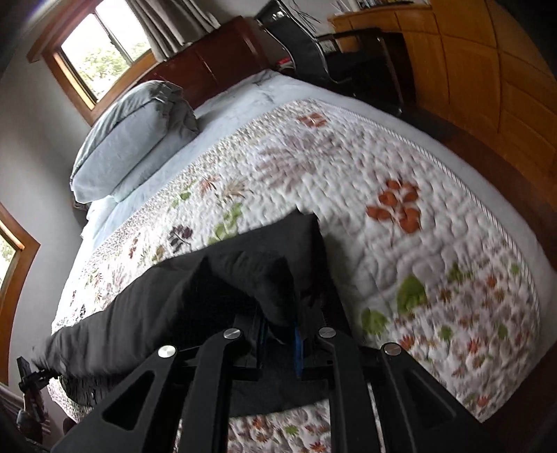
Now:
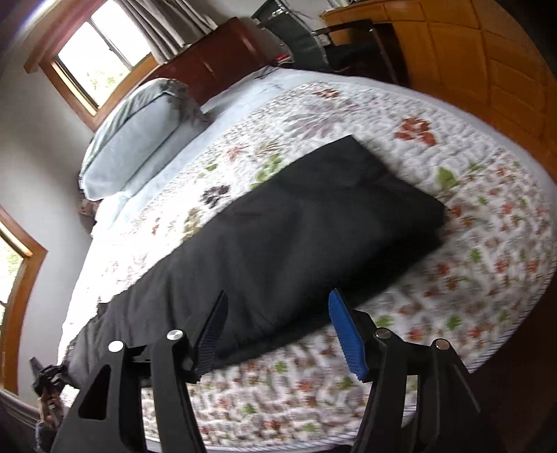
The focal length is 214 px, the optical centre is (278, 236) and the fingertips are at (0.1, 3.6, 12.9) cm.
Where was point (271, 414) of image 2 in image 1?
out of view
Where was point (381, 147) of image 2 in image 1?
[347, 227]
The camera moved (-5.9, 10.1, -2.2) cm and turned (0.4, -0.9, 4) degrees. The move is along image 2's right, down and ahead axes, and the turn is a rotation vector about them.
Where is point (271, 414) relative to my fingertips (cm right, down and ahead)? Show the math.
Match in image 1: out of view, so can't triangulate
Estimated depth ~ 15.3 cm
Right of the camera ~ -0.7 cm
Down from the camera ~ 17.1 cm
From the fingertips = (right, down, depth) - fingertips = (-0.7, 17.1, 15.3) - (0.1, 3.6, 12.9) = (-0.8, 13.5, 2.4) cm
Is that point where the fingertips would close? no
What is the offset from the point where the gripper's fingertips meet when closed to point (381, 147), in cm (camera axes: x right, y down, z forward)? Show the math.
Match in image 1: (347, 227)
Lens distortion: too large to triangulate
Estimated depth ~ 23.2 cm
Right of the camera ~ 13.0 cm
Down from the camera ~ -11.2 cm
From the fingertips = (right, down, depth) - fingertips = (13.0, -11.2, 23.2) - (0.1, 3.6, 12.9) = (12.9, -14.8, 10.3) cm
Is that point where the fingertips would close? no
